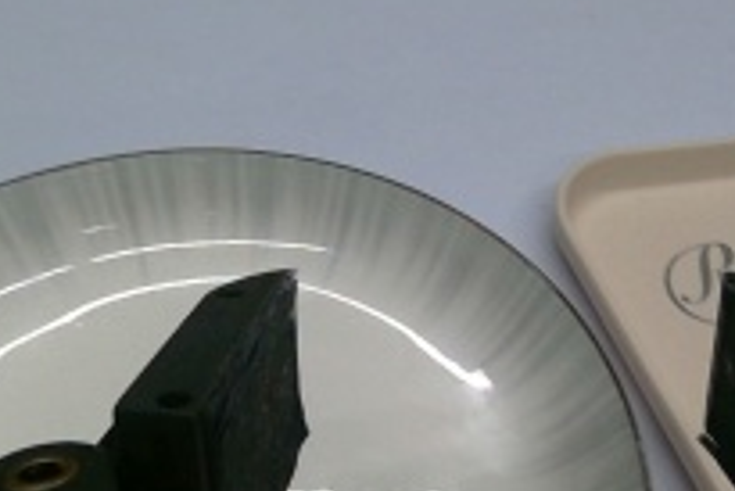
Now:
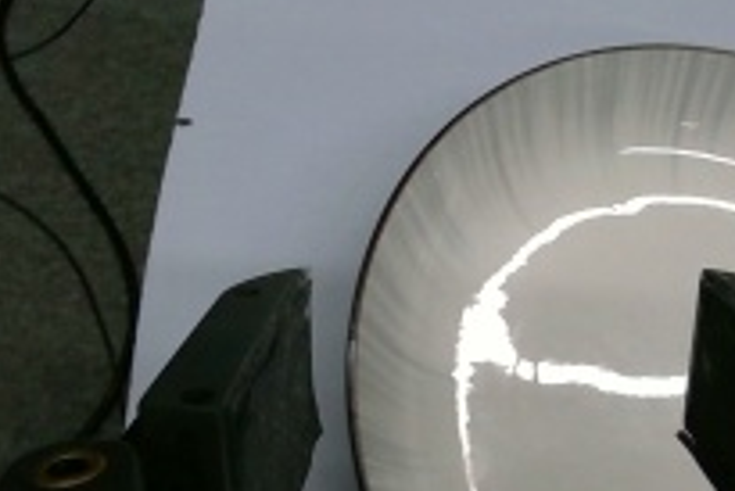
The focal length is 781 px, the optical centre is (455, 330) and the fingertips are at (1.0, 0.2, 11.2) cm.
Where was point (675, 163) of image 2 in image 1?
[142, 259]
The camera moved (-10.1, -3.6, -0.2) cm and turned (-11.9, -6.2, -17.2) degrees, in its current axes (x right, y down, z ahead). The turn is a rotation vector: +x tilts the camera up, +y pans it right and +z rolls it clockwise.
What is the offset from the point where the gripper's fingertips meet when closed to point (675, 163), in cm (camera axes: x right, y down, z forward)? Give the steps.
Match in image 1: (142, 259)
Lens distortion: small
Without the rotation = (142, 259) rotated by (11.9, 6.2, 17.2) degrees = (281, 17)
Disparity in x = 281 - 675 = -394 px
Pixels from centre = 281 - 455 = -174 px
Depth = (focal length * move right - pixels from centre * move ahead) / disparity = (781 * (-10.1) - (-174) * (-0.2)) / (-394) = (-7888.1 - 34.8) / (-394) = -7922.9 / (-394) = 20.1 cm
Right of the camera = (x - centre x) * depth / focal length = (675 - 455) * 20.1 / 781 = 5.7 cm
Down from the camera = (y - centre y) * depth / focal length = (163 - 330) * 20.1 / 781 = -4.3 cm
From the fingertips = (right, down, depth) - fingertips = (5.7, -4.3, 20.1) - (1.0, 0.2, 11.2) = (4.7, -4.5, 8.9) cm
Between the fingers? no
